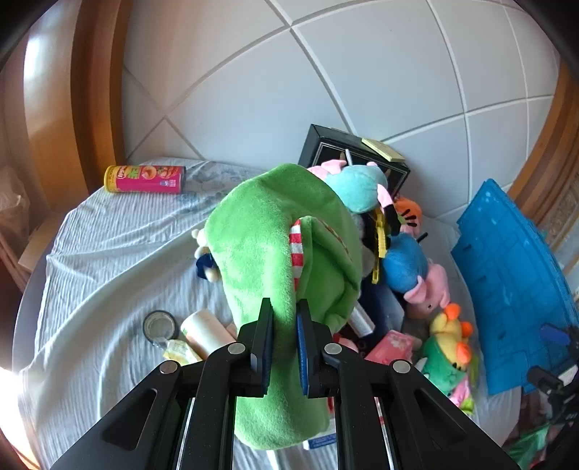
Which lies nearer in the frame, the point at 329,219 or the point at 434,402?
the point at 434,402

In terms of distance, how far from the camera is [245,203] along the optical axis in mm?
149

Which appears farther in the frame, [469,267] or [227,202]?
[469,267]

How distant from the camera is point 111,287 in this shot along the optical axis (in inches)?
11.04

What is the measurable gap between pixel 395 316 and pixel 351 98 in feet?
1.806

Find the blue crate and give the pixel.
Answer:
(507, 282)

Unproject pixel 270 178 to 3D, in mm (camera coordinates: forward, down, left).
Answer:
(169, -54, 12)

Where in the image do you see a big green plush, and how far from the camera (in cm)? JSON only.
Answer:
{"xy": [271, 235], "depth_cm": 12.7}

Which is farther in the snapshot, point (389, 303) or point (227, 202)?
point (389, 303)

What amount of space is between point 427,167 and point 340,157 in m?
0.401

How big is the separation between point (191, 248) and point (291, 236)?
319 mm

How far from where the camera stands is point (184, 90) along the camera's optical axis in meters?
0.458

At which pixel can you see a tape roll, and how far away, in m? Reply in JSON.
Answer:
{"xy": [159, 325], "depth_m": 0.280}

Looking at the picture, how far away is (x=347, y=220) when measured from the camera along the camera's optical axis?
0.677ft

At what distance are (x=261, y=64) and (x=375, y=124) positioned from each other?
0.365 m

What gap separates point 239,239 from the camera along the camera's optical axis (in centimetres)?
14.2

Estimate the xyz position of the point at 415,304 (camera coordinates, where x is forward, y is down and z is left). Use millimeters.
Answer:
(378, 113, -257)

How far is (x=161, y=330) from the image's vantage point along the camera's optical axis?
0.909ft

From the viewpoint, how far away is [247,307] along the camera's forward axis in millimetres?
131

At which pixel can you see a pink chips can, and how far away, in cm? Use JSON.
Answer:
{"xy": [145, 179], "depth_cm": 42.2}

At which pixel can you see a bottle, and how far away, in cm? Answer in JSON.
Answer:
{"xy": [206, 333], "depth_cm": 25.9}

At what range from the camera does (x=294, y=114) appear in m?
0.539
